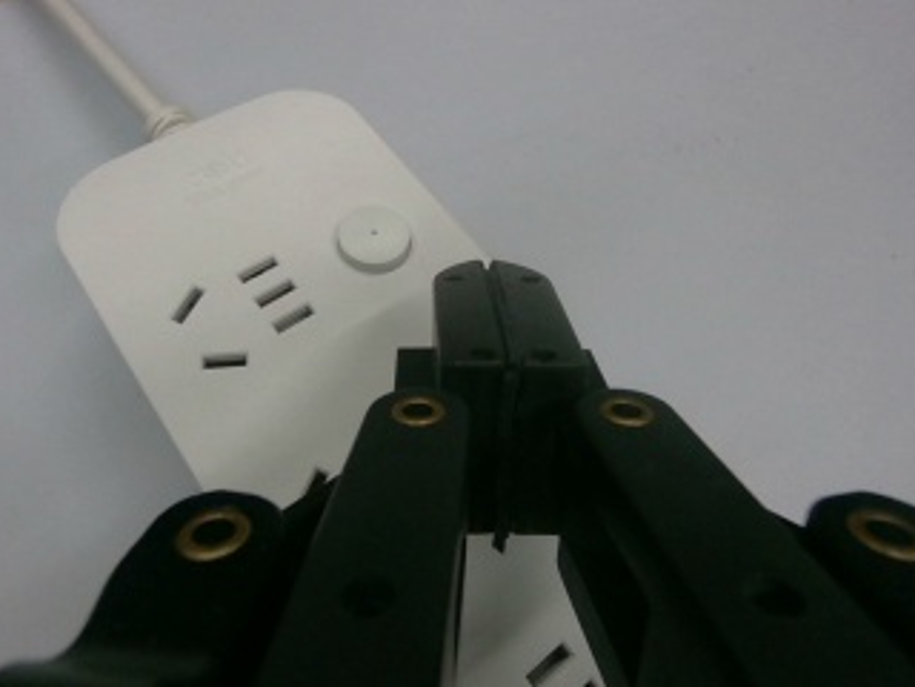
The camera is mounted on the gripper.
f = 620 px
<question>Confirm or deny: the round button at 373,230 is wider than 3 cm.</question>
<answer>nope</answer>
<question>I want to know how far the white power strip at 258,241 is from the round button at 373,230.</question>
<answer>2.2 cm</answer>
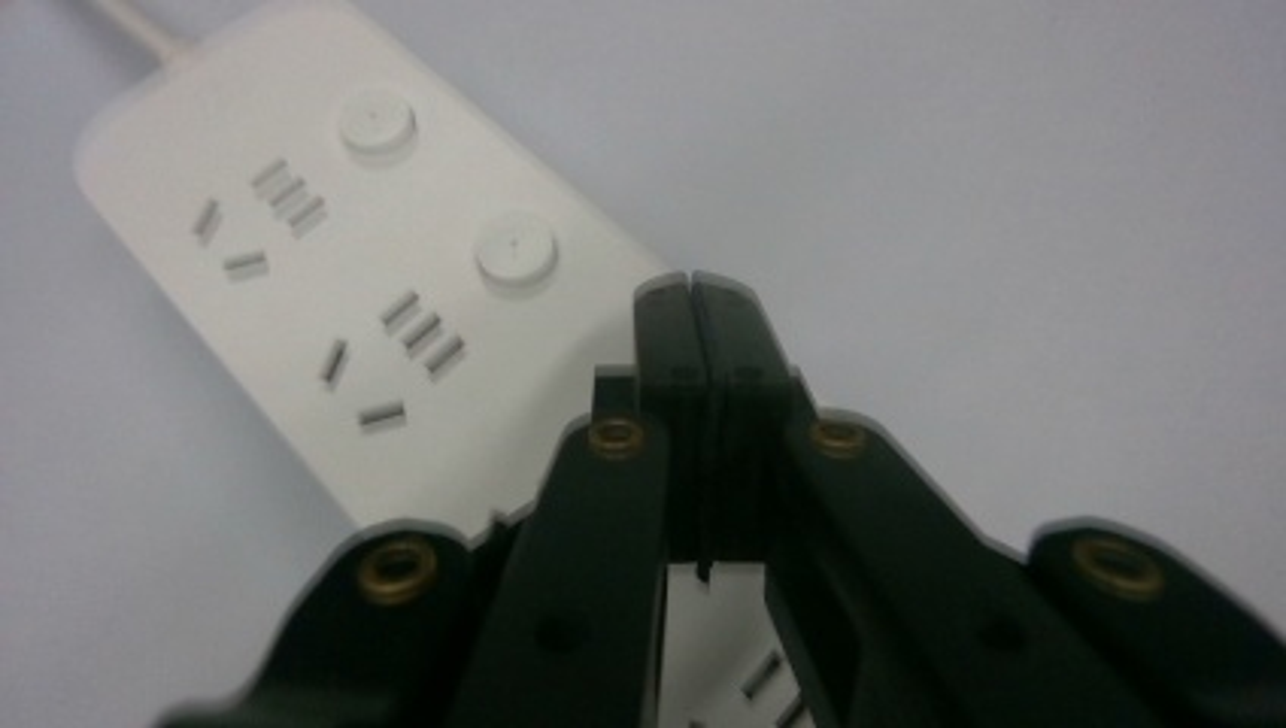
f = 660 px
<question>I want to know how far the round button at 517,250 is from the white power strip at 398,277.</question>
<answer>2.2 cm</answer>
